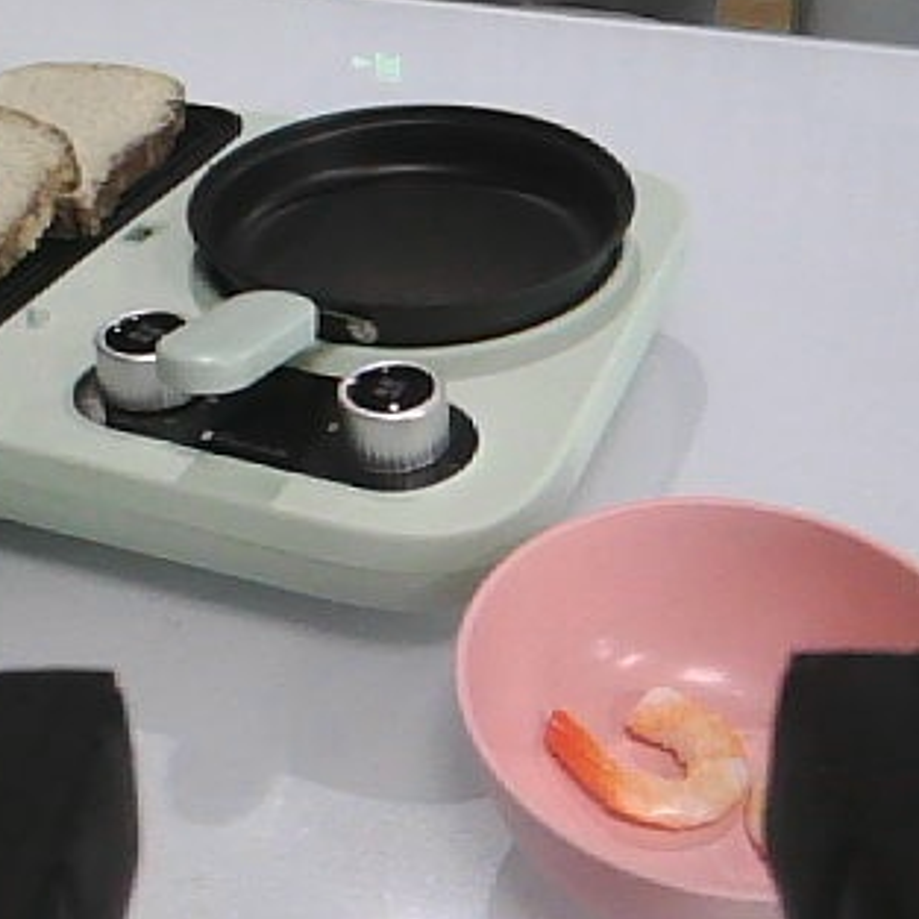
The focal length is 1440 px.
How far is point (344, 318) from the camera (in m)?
0.475
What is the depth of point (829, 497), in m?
0.503
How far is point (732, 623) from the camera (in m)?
0.406
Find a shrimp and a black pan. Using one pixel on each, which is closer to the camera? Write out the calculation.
Shrimp: pixel (709, 750), depth ≈ 38.6 cm
Black pan: pixel (436, 227), depth ≈ 56.1 cm
Compare the depths: 38.6 < 56.1
Closer to the camera: shrimp
